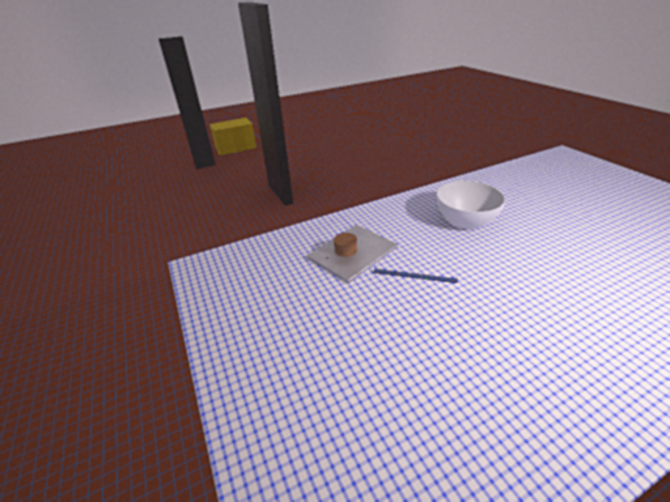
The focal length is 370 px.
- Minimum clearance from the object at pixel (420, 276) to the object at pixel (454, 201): 170 millimetres
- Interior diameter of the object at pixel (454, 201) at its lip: 154 millimetres
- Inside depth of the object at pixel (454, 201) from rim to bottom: 69 millimetres
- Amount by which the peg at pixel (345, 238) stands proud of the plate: 31 millimetres
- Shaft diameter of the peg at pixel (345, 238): 53 millimetres
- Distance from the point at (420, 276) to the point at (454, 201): 308 millimetres
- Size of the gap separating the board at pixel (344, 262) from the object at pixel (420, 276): 12 millimetres
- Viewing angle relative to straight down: 53°
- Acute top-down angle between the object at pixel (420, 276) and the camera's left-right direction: 14°
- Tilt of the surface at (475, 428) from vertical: 90°
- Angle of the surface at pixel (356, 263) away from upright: 89°
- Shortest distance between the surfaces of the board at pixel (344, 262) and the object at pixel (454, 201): 143 millimetres
